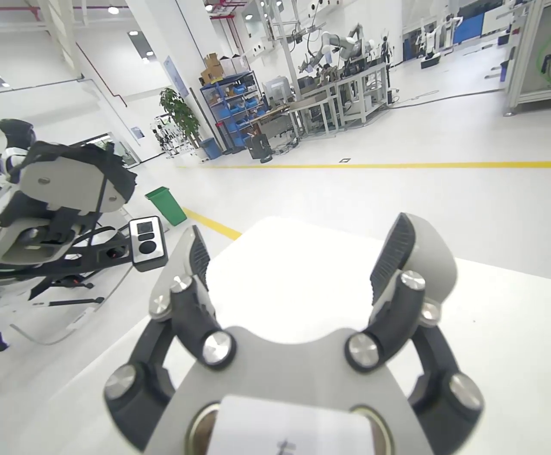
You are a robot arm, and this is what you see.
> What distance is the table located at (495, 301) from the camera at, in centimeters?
about 24.9 cm
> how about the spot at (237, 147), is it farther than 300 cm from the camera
yes
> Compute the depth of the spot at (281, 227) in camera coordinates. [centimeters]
about 55.5 cm
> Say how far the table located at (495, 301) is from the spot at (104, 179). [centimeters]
about 45.1 cm
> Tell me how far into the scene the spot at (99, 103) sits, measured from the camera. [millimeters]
about 4967 mm
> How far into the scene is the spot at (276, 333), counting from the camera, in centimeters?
about 31.0 cm
